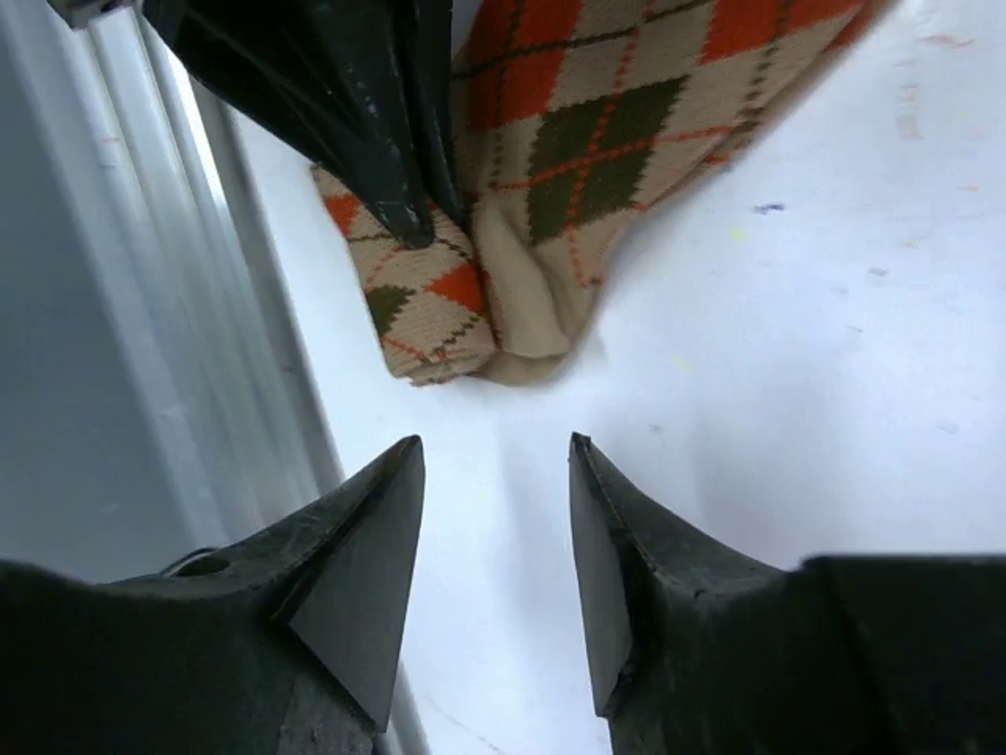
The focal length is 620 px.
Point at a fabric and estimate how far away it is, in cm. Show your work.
Location: (594, 106)
Endpoints: (472, 35), (657, 203)
Size in pixels = sqrt((657 - 472)^2 + (203 - 35)^2) = 250 px
Actual size: about 7.3 cm
Depth = focal length * actual size / size in pixels = 620 * 7.3 / 250 = 18.1 cm
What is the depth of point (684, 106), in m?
0.16
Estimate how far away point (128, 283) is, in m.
0.28
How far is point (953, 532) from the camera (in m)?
0.17
